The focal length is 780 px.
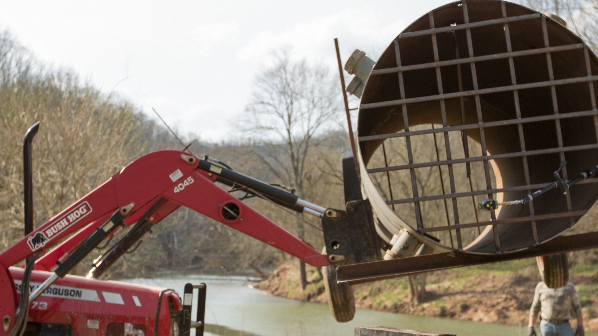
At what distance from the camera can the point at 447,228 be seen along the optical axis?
380 centimetres

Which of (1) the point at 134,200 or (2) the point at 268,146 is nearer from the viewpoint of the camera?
(1) the point at 134,200

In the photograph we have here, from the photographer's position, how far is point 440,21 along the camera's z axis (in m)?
4.11

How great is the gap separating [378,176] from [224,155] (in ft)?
65.0

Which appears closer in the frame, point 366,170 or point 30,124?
point 366,170

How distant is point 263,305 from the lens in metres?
29.5

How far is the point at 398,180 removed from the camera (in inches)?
963

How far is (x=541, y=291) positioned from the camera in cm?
1030

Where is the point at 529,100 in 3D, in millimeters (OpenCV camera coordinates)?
(1368, -398, 4716)

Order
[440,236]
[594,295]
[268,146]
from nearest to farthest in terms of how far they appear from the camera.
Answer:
1. [440,236]
2. [594,295]
3. [268,146]

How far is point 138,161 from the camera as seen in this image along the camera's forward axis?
5730 mm

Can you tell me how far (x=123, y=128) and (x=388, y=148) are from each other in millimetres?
12706

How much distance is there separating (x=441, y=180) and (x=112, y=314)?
3.20 metres

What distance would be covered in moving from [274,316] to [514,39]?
22.8 m

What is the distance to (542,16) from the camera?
4.04 meters

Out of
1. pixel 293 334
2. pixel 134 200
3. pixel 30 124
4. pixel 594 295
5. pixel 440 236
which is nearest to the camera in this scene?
pixel 134 200

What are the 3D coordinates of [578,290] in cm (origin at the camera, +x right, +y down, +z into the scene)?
(1028, 453, 2904)

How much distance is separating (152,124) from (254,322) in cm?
793

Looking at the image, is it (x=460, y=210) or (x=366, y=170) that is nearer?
(x=366, y=170)

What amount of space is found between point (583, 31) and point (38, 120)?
11.1 metres

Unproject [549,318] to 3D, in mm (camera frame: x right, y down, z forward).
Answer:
(3229, 1946, 10143)

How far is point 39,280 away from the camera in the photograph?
6029 mm

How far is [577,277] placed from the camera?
103 ft
